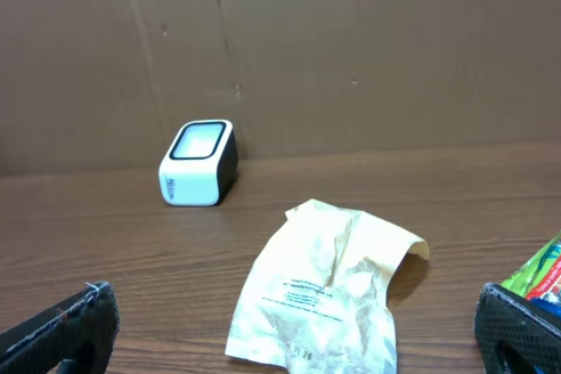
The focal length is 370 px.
Q: The packet seen at (311, 322) right of the gripper?
A: yes
Q: In the tool frame, what's the up-or-down component of the offset to the packet seen at (311, 322) from the tool axis?
A: 0.144 metres down
